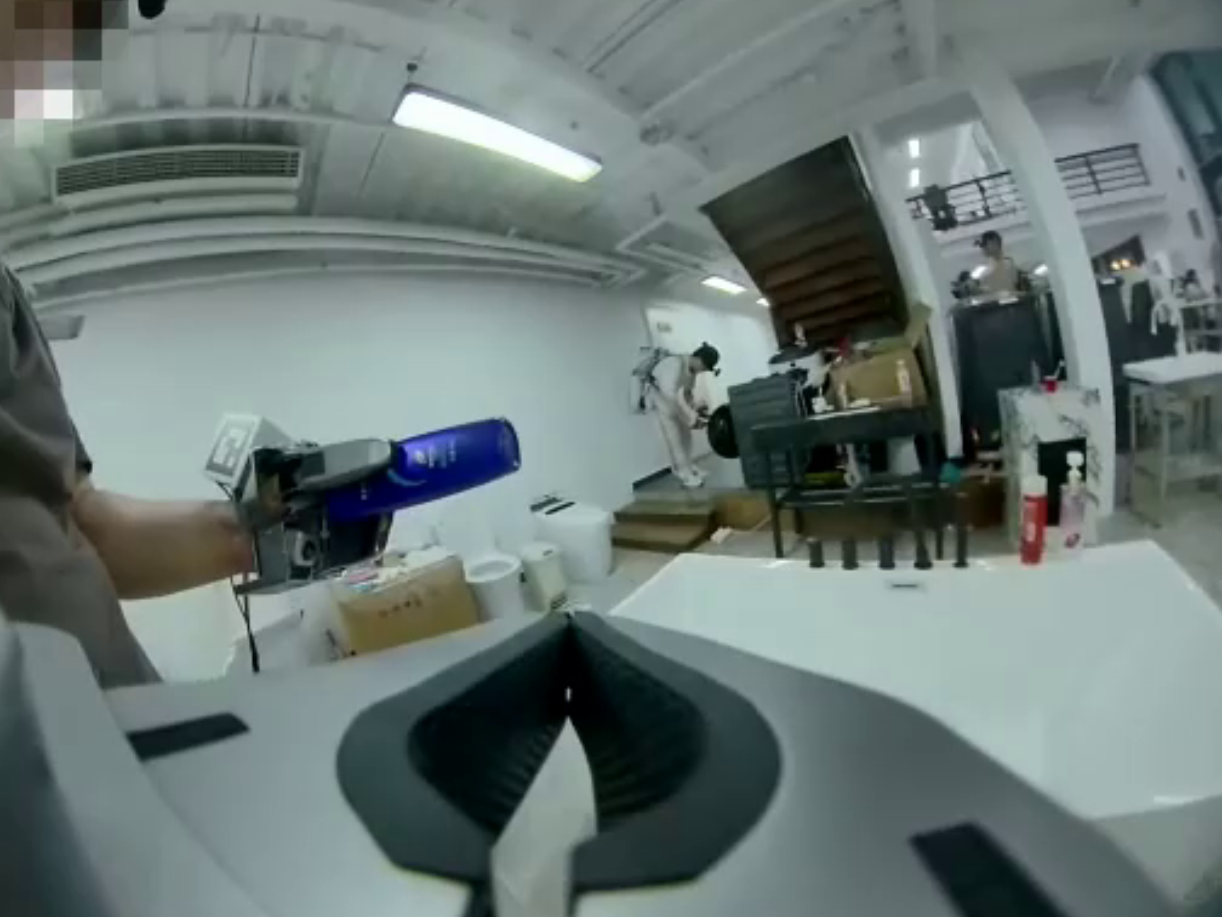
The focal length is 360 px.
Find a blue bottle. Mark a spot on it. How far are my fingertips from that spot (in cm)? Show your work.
Where the fingertips would meet: at (548, 603), depth ≈ 10.7 cm
Blue bottle: at (447, 462), depth ≈ 27.2 cm
Forward = object depth - fingertip depth = 27.2 - 10.7 = 16.5 cm
Right of the fingertips ≈ -8.8 cm
Down from the fingertips ≈ -2.9 cm
Straight-line distance = √(forward² + right² + down²) = √(16.5² + (-8.8)² + (-2.9)²) = 18.9 cm
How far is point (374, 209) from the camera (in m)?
2.139
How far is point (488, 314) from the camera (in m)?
2.869
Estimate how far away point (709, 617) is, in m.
1.160
